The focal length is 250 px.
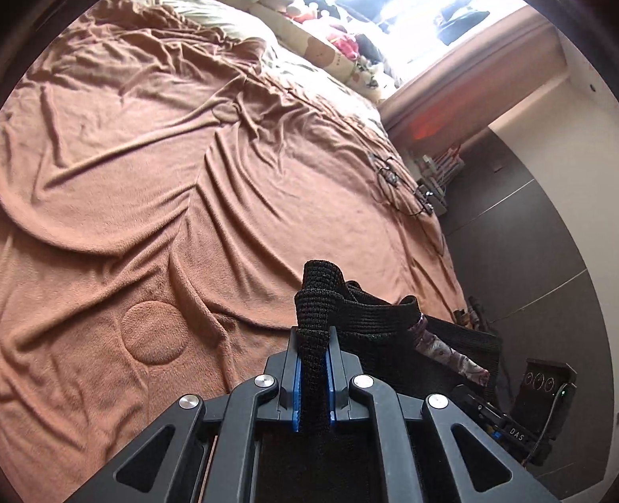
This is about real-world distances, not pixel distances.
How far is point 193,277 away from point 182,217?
0.069 meters

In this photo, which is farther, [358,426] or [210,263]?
[210,263]

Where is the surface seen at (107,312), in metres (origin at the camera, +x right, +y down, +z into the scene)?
(-0.151, 0.042, 0.131)

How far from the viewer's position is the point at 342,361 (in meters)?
0.090

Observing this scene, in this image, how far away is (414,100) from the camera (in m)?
1.231

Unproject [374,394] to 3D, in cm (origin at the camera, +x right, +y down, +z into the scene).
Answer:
(2.1, 4.6, 6.7)

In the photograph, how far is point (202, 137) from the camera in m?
0.305

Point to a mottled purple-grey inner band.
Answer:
(449,354)

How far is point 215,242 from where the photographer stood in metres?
0.232

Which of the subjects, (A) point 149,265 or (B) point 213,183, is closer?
(A) point 149,265

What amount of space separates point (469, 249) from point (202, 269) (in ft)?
5.595

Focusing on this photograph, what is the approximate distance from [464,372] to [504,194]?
5.627 feet

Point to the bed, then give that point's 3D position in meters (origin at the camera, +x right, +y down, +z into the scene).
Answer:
(150, 216), at (-0.152, -0.037, 0.198)

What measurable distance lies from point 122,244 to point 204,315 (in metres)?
0.096

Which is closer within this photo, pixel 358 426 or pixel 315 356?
pixel 358 426

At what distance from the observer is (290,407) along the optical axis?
6.7cm

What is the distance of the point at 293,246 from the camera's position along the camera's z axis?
0.300 m

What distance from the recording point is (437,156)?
160.7cm

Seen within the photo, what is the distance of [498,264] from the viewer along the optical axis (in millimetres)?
1222
